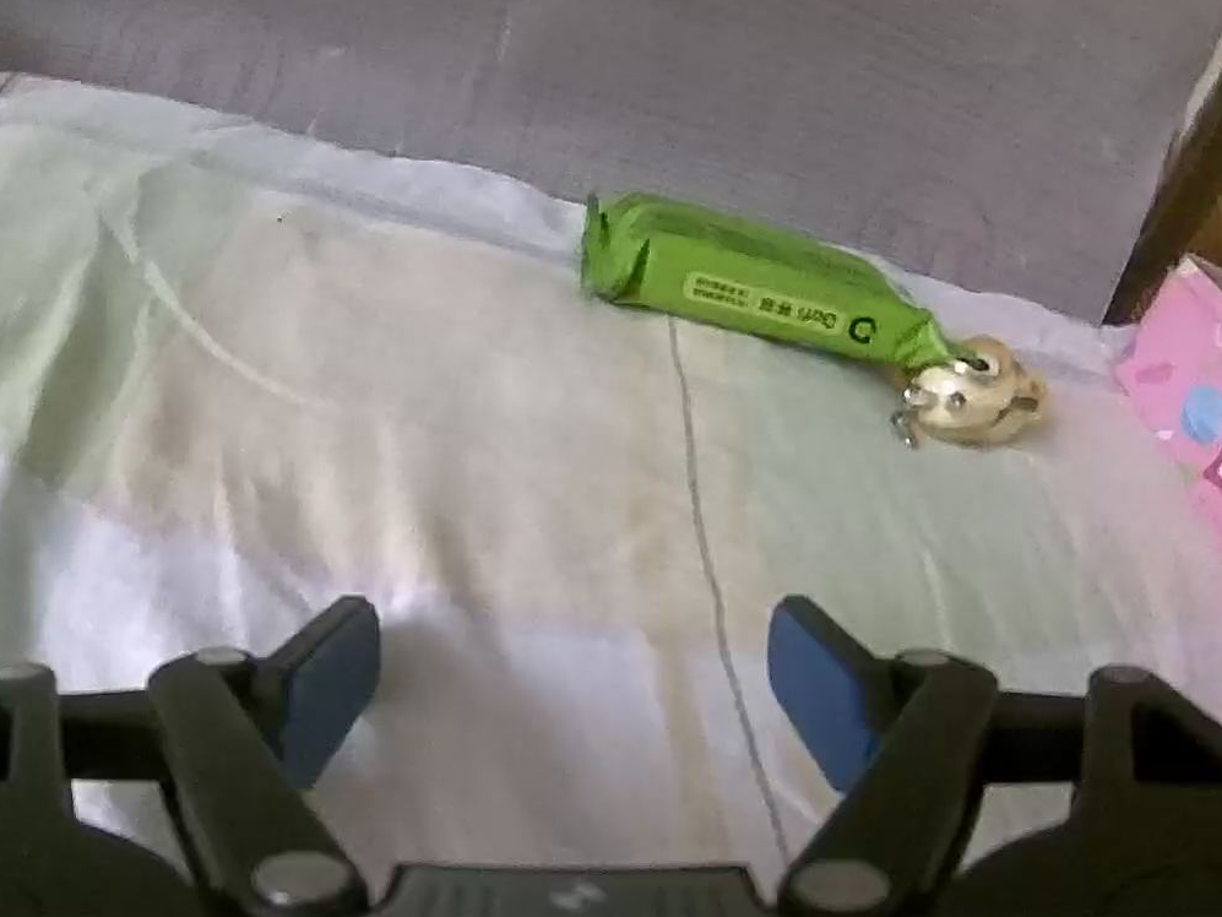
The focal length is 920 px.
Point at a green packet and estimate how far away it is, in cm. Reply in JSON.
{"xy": [668, 255], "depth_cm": 27.3}
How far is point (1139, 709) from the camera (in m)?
0.077
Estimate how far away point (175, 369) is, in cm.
19.6
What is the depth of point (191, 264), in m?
0.226
